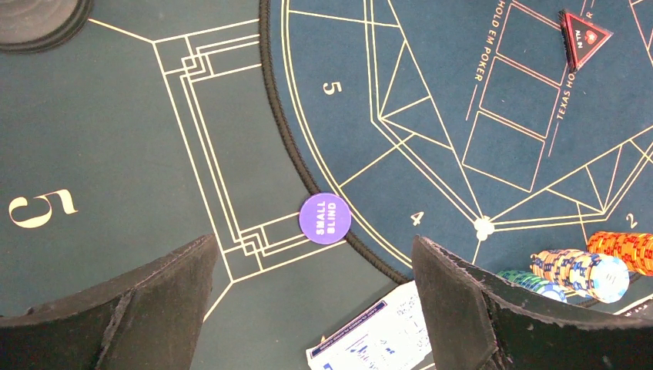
more distant of the point at (153, 18) / the point at (471, 213) ... the point at (471, 213)
camera-to-point at (343, 322) distance ... 313 millimeters
depth to the point at (422, 128) ... 328 millimeters
the point at (436, 190) depth from viewpoint ... 331 millimeters
point-to-point distance the point at (343, 322)–the point at (286, 83) ... 228 millimeters
